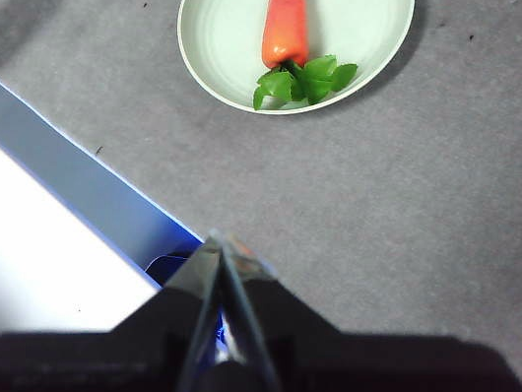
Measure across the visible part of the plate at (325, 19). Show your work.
Actual span ≈ 19.7 cm
Edge pixels: (178, 19), (411, 19)
Span in pixels = 411 − 178 = 233 px
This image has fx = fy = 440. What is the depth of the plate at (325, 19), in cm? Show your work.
Distance = focal length × actual span / span in pixels = 440 × 19.7 / 233 = 37.2 cm
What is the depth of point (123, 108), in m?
0.42
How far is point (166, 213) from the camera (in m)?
0.38
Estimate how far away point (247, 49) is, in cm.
40.3
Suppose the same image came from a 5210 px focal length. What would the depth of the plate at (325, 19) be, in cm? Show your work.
Distance = focal length × actual span / span in pixels = 5210 × 19.7 / 233 = 440.5 cm
